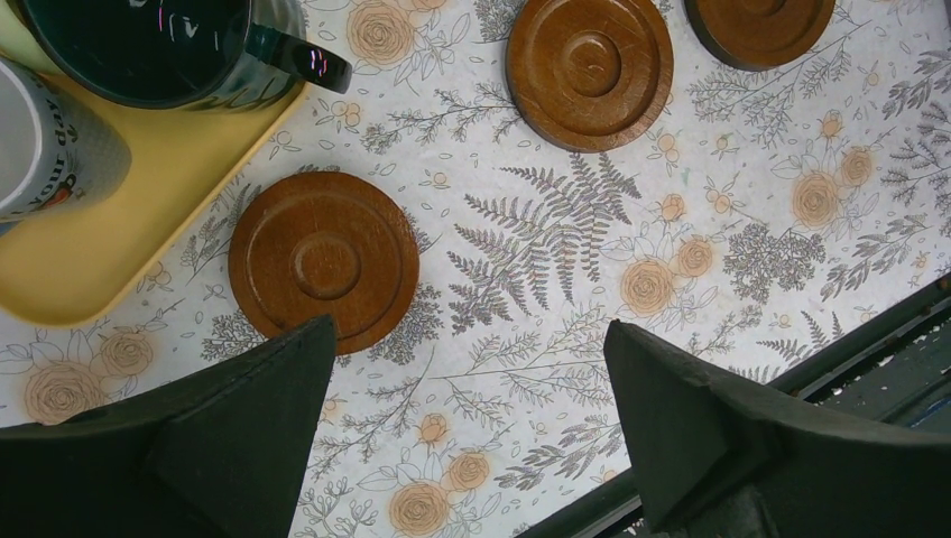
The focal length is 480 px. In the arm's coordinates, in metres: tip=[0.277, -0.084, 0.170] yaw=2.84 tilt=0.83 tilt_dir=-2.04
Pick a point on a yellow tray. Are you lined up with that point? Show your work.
Yellow tray: at (102, 248)
Where the gripper would land if it went straight down: (429, 290)
Error right in the picture ≈ -0.185 m
Error up in the picture ≈ 0.026 m
Picture right, in the arm's axes = (cos(yaw), sin(yaw)) = (cos(2.84), sin(2.84)) = (-0.955, 0.297)
Picture up, in the arm's axes = (-sin(yaw), cos(yaw)) = (-0.297, -0.955)
Move = error right × picture right + error up × picture up = -0.185 × (-0.955, 0.297) + 0.026 × (-0.297, -0.955) = (0.169, -0.080) m
New position = tip + move = (0.277, -0.084) + (0.169, -0.080) = (0.446, -0.164) m
Distance to move = √(0.169² + (-0.080)²) = 0.187 m
Lined up (within 0.02 m)? 0.187 ≥ 0.02, so no
